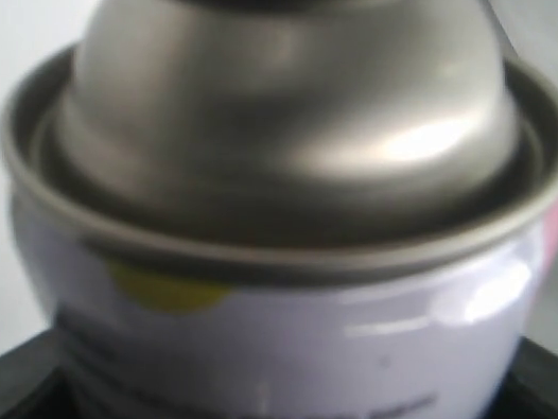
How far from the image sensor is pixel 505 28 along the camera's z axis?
2.072 ft

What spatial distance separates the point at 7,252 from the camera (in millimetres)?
198

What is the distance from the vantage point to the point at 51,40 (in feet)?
0.685

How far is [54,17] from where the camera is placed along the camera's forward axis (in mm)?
210

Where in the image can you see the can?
[294,276]

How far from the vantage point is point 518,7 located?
614 millimetres

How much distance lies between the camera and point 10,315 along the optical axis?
0.656ft

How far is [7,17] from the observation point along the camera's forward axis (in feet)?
0.637

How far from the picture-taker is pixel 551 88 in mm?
627
